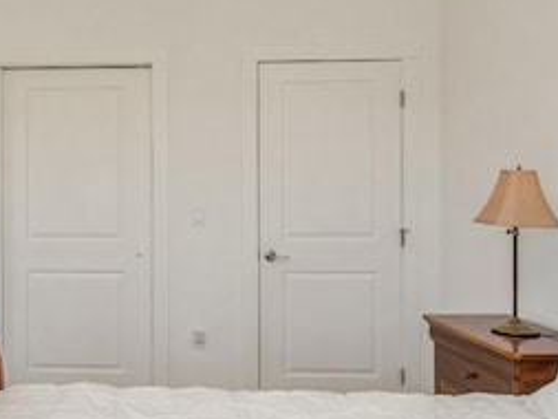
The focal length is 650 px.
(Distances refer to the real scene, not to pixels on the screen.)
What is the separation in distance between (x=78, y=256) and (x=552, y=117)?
2.35 metres

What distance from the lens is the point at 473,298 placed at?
3.49 metres

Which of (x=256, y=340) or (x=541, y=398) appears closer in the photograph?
(x=541, y=398)

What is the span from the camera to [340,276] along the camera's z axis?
12.4 feet

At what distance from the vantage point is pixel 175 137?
3579mm

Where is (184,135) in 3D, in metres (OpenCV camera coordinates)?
(-0.54, -0.42, 3.59)

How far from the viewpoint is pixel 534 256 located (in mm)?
2950

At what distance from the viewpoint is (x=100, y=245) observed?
3.56 metres

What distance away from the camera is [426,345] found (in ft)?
12.6

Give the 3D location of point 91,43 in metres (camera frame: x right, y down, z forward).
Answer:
(-1.04, -0.93, 3.46)

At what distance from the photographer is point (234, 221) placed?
12.0 feet

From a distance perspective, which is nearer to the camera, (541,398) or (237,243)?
(541,398)

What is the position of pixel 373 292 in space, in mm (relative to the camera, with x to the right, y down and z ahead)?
(480, 452, 3815)

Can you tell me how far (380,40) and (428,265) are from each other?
1.25 m

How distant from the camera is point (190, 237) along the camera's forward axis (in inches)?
142

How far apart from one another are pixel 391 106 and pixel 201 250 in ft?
4.27

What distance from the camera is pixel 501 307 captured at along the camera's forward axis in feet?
10.6

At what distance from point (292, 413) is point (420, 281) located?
7.18 feet

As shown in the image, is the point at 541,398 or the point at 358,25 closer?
the point at 541,398

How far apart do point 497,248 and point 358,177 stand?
0.82m

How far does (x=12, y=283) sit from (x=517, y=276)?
2490mm
